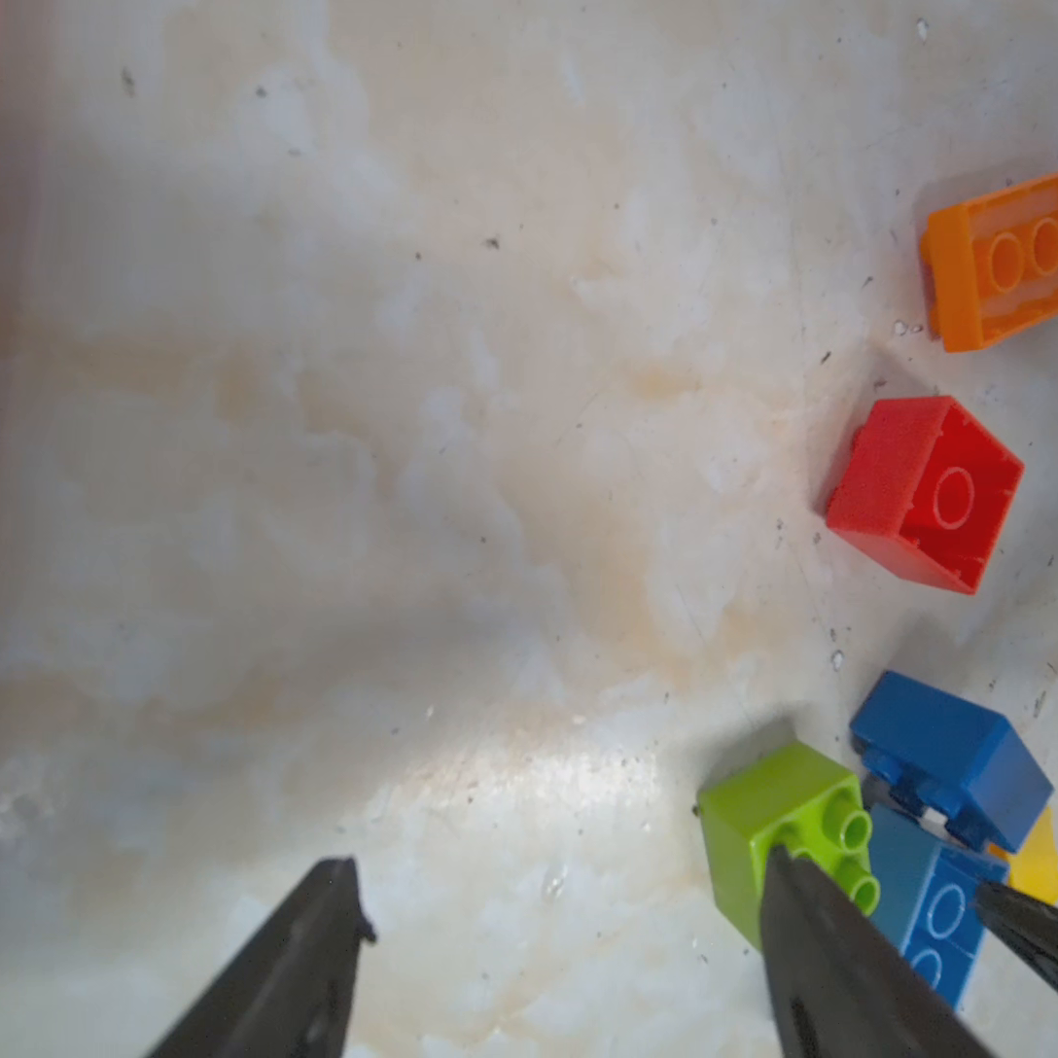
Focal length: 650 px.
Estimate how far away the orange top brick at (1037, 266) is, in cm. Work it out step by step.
Actual span ≈ 3.3 cm
Endpoints: (1012, 186), (1053, 315)
Span in the image = √((1053 - 1012)² + (315 - 186)²) = 135 px
Distance from the camera = focal length · actual span / span in the image = 650 · 3.3 / 135 = 15.9 cm
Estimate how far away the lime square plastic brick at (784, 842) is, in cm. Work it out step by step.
Actual span ≈ 3.6 cm
Endpoints: (709, 865), (869, 817)
Span in the image = √((869 - 709)² + (865 - 817)²) = 167 px
Distance from the camera = focal length · actual span / span in the image = 650 · 3.6 / 167 = 14.0 cm
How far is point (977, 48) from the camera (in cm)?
16.0
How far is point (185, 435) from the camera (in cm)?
10.2
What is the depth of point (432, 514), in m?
0.12
